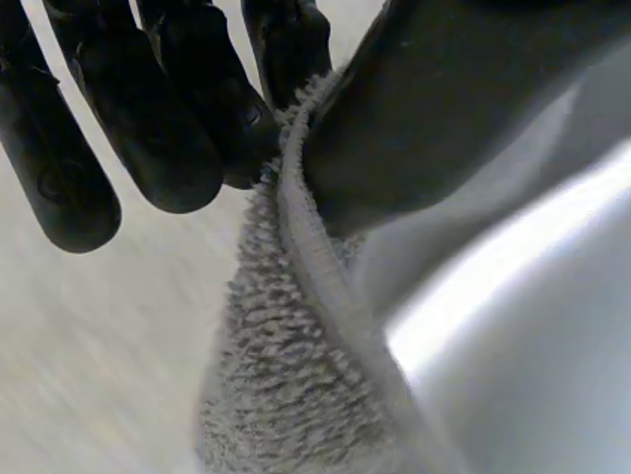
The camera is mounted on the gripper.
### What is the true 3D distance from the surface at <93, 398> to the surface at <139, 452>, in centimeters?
About 7.4 centimeters apart.

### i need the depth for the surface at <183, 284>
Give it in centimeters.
That's 59.2 centimeters.

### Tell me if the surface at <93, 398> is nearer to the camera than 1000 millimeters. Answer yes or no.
yes

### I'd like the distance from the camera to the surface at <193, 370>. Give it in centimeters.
Roughly 59.7 centimeters from the viewpoint.

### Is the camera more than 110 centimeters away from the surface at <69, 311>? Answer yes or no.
no

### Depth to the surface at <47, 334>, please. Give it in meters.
Roughly 0.543 meters.

